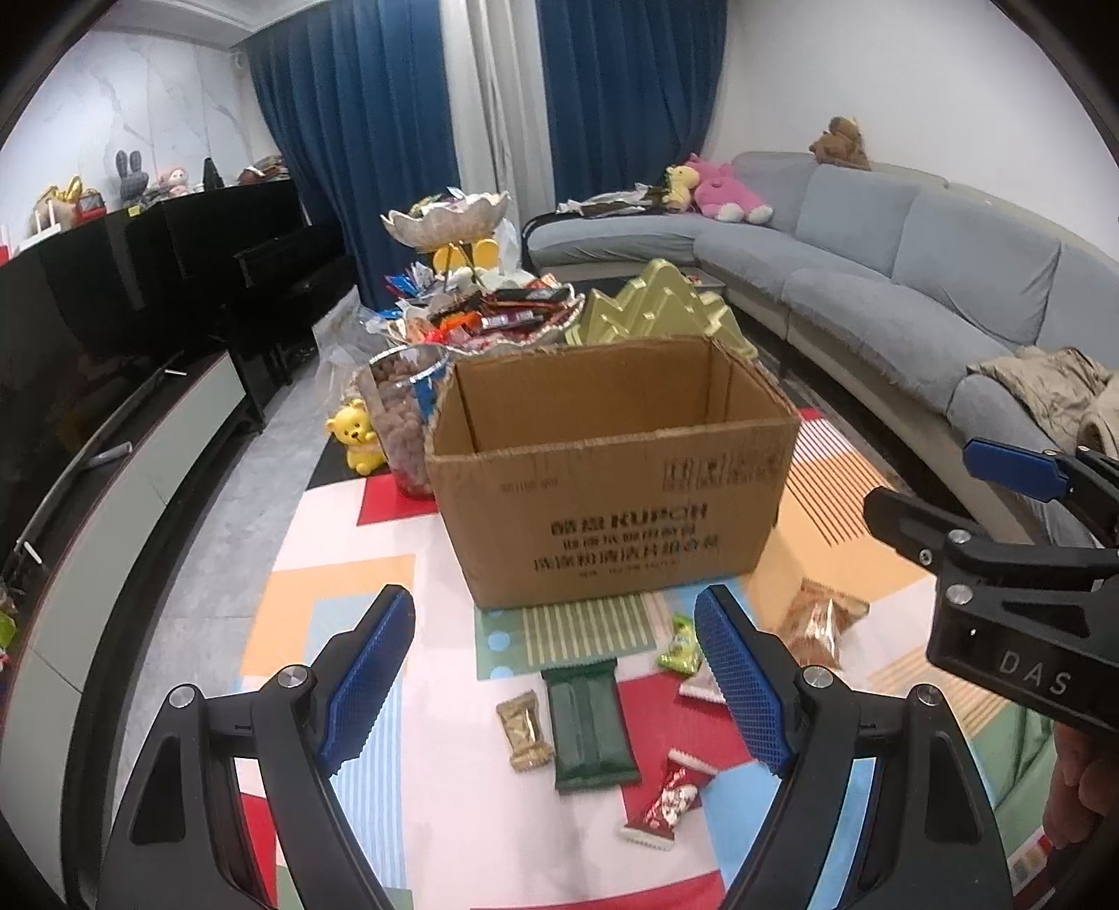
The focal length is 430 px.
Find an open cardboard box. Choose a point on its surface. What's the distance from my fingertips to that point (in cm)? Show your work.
Where the fingertips would meet: pixel (553, 588), depth ~ 13.1 cm
Open cardboard box: pixel (616, 484), depth ~ 24.6 cm
Ahead = object depth - fingertip depth = 24.6 - 13.1 = 11.5 cm
Right of the fingertips ~ 3.6 cm
Down from the fingertips ~ -3.0 cm
Total distance = sqrt(ahead**2 + right**2 + down**2) = sqrt(11.5**2 + 3.6**2 + (-3.0)**2) = 12.4 cm
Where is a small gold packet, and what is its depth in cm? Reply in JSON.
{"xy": [525, 729], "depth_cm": 24.1}
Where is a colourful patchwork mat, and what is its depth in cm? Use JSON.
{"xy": [329, 617], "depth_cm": 33.2}
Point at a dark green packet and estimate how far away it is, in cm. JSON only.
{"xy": [588, 725], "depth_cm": 24.1}
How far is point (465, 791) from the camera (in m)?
0.22
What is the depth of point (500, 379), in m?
0.35
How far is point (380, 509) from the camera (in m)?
0.43
